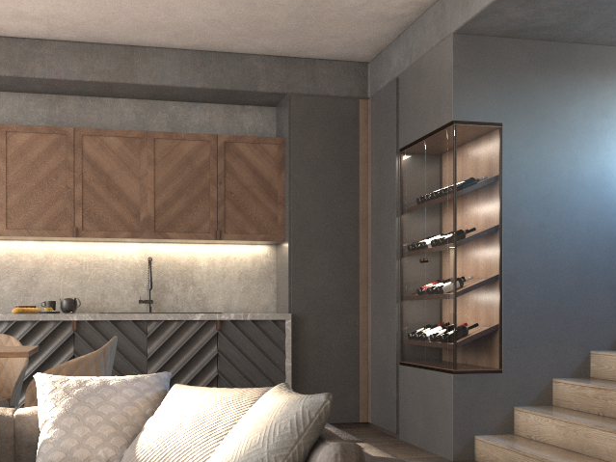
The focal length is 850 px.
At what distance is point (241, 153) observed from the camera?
23.4 ft

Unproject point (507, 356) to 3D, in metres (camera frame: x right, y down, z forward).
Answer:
(1.31, 0.82, 5.52)

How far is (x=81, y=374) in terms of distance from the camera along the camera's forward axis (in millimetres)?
4369

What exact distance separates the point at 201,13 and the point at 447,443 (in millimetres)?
3404

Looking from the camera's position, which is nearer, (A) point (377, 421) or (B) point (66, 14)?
(B) point (66, 14)

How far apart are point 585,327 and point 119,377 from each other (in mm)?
3573

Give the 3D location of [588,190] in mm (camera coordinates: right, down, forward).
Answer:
(1878, -266, 5766)

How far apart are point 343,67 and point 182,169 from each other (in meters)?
1.59

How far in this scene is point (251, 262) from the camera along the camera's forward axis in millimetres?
7400

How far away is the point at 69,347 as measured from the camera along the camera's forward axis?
21.1 feet

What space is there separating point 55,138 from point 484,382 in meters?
3.79

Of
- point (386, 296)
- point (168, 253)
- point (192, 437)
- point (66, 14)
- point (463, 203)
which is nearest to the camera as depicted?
point (192, 437)

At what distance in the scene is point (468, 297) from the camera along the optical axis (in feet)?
18.0

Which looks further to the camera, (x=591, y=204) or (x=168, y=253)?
(x=168, y=253)

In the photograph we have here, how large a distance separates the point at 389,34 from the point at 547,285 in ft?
7.48

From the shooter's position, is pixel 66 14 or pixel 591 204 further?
pixel 66 14

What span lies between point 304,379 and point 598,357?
7.83 feet

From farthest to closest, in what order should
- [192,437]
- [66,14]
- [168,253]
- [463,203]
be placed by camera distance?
[168,253], [66,14], [463,203], [192,437]

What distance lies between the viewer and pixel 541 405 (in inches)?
218

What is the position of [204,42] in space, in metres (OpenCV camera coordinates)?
(-0.80, -1.45, 6.79)

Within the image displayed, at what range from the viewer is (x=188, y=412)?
9.59ft

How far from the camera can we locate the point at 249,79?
7.04m

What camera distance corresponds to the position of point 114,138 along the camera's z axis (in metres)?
6.88
